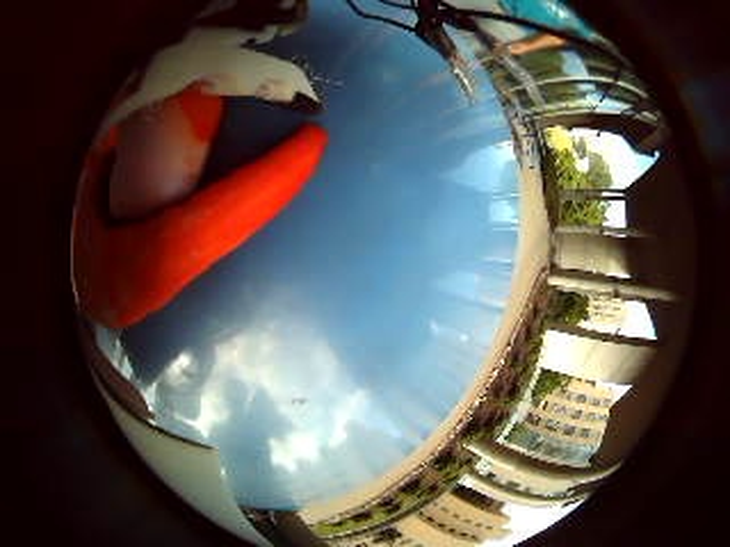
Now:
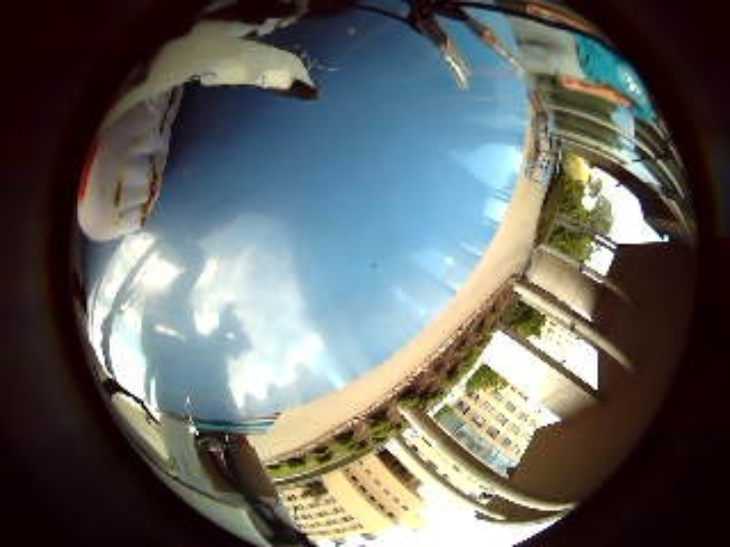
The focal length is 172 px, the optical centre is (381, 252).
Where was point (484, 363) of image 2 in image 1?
[543, 368]
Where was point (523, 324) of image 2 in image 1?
[569, 312]
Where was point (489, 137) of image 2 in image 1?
[456, 119]
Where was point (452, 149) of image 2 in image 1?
[389, 148]
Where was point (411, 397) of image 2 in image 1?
[476, 431]
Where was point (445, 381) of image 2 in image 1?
[509, 402]
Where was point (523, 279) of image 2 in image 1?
[553, 268]
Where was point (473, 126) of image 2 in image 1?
[418, 105]
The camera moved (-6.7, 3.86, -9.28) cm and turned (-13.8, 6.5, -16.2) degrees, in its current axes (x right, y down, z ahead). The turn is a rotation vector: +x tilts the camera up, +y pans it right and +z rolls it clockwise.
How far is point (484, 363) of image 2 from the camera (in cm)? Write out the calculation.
Match in image 1: (543, 368)
Lens distortion: too large to triangulate
Depth by eye: about 510.8 cm
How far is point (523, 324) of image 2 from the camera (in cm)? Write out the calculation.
Match in image 1: (569, 312)
Lens distortion: too large to triangulate
Depth by eye: about 543.4 cm
